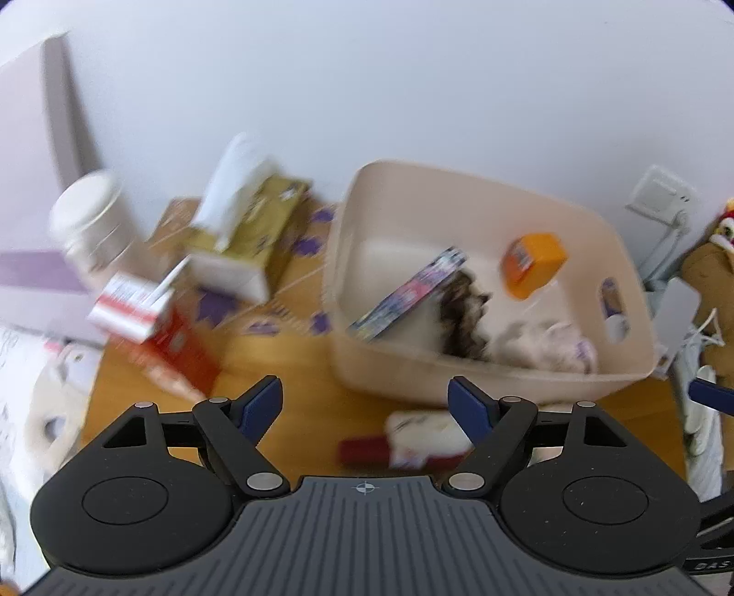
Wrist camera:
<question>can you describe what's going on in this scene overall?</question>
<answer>a dark gripper with two open fingers is looking over a wooden table against a pale wall. there's a large open container with a few mixed items inside, and more things are sitting around it on the table. part of the view is a bit blurry.</answer>
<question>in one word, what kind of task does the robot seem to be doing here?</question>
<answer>sorting</answer>
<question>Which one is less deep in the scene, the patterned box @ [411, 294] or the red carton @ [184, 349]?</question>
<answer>red carton</answer>
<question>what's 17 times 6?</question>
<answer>it's 102</answer>
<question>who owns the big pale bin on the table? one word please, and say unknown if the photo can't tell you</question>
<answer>unknown</answer>
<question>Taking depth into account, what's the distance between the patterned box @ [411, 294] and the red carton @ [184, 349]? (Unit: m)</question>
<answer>0.209</answer>
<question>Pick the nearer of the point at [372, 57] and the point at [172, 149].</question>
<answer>point at [372, 57]</answer>
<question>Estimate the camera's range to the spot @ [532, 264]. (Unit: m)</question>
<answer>0.315</answer>
